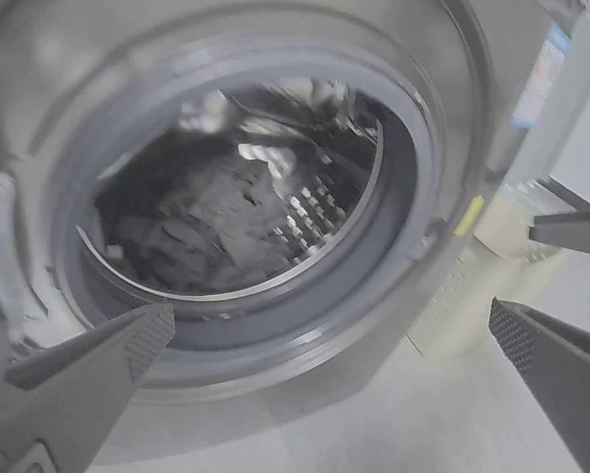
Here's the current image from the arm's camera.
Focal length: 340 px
The distance between the camera and the clothes at column 209, row 224 comes out to 45.6 cm.
The surface at column 387, row 42 and the clothes at column 209, row 224 are 34.0 cm apart.
The camera is separated from the surface at column 32, row 40 by 10.8 cm.
The image puts the surface at column 387, row 42 at a depth of 18.2 cm.
Seen from the camera, the surface at column 429, row 116 lies at a depth of 24.2 cm.
